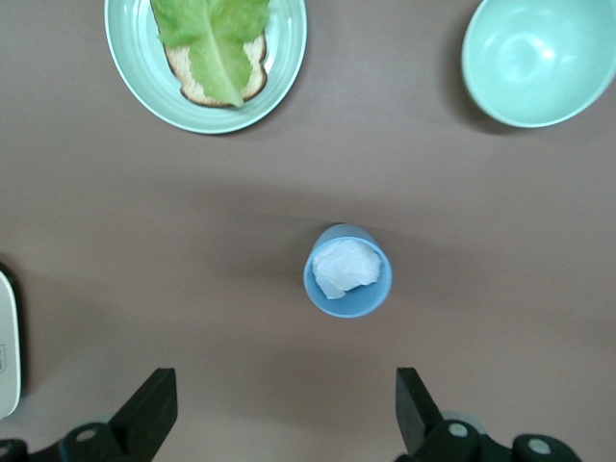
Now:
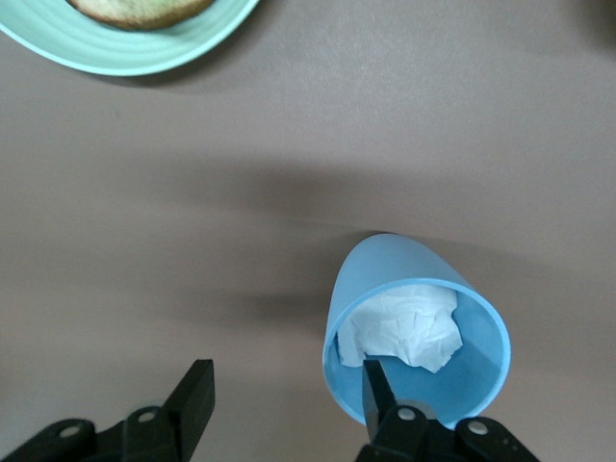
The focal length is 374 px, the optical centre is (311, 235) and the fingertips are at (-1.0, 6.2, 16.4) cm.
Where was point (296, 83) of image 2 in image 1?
[301, 136]
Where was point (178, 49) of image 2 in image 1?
[238, 118]
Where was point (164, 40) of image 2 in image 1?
[230, 113]
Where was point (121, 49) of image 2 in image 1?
[207, 117]
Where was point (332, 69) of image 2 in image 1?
[320, 129]
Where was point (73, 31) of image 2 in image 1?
[181, 107]
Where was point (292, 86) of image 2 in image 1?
[298, 138]
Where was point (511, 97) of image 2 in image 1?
[418, 146]
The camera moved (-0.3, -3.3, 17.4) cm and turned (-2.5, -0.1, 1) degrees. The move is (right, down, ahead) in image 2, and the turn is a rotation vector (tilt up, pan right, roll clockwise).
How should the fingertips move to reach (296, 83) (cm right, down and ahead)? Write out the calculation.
Match in image 1: (301, 136)
Lens distortion: small
Without the rotation = (301, 136) rotated by (2.5, 0.1, -1) degrees = (300, 119)
Parallax in y = 119 − 83 = 36 px
Pixels from centre = 119 − 235 = -116 px
Depth = (focal length × move down − pixels from centre × move ahead) / parallax = (374 × (-3.3) − (-116) × 17.4) / 36 = (-1234.2 − (-2018.4)) / 36 = 784.2 / 36 = 21.8 cm
Right of the camera = (x − centre x) × depth / focal length = (296 − 311) × 21.8 / 374 = -0.9 cm
Down from the camera = (y − centre y) × depth / focal length = (83 − 235) × 21.8 / 374 = -8.9 cm
From the fingertips = (right, down, depth) − fingertips = (-0.9, -8.9, 21.8) − (-1.0, 6.2, 16.4) = (0.1, -15.1, 5.4) cm
Is that point where the fingertips would close? no
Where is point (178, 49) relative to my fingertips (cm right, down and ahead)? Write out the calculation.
Match in image 1: (238, 118)
Lens distortion: small
Without the rotation = (238, 118) rotated by (2.5, 0.1, -1) degrees = (235, 101)
Parallax in x = 235 − 178 = 57 px
Pixels from centre = 235 − 311 = -76 px
Depth = (focal length × move right − pixels from centre × move ahead) / parallax = (374 × (-0.3) − (-76) × 17.4) / 57 = (-112.2 − (-1322.4)) / 57 = 1210.2 / 57 = 21.2 cm
Right of the camera = (x − centre x) × depth / focal length = (178 − 311) × 21.2 / 374 = -7.5 cm
Down from the camera = (y − centre y) × depth / focal length = (49 − 235) × 21.2 / 374 = -10.5 cm
From the fingertips = (right, down, depth) − fingertips = (-7.5, -10.5, 21.2) − (-1.0, 6.2, 16.4) = (-6.5, -16.7, 4.8) cm
Is that point where the fingertips would close? no
